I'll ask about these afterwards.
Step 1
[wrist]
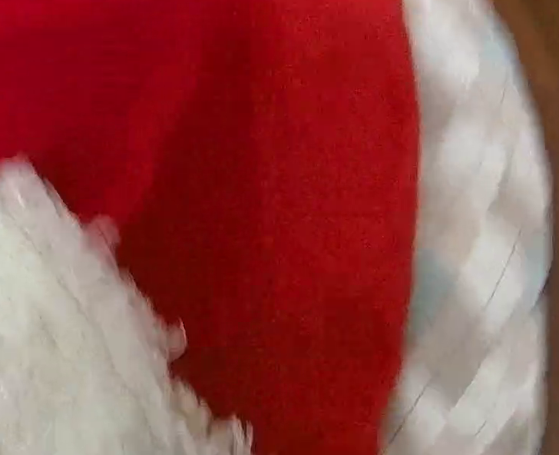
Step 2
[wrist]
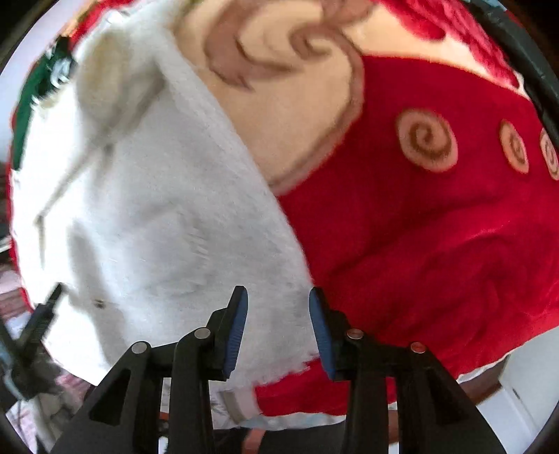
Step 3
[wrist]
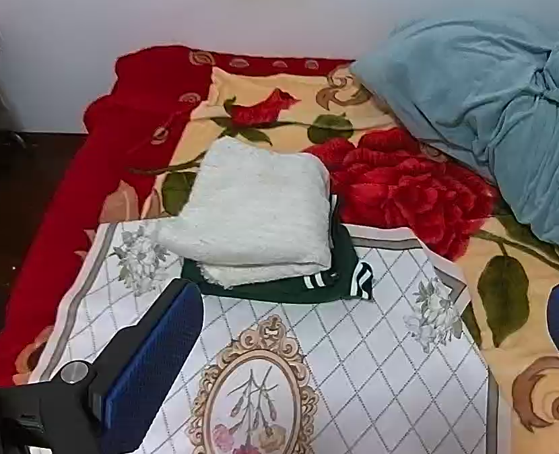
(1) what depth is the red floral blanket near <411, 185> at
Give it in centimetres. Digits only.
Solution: 90.4
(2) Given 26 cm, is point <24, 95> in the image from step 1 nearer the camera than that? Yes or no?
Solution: Yes
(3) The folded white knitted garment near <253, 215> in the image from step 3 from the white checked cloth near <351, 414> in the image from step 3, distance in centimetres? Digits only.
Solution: 37.7
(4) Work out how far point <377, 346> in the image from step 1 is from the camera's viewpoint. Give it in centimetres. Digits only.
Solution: 11.0
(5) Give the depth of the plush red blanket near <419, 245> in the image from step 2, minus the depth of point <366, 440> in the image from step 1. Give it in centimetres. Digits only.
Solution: 3.2
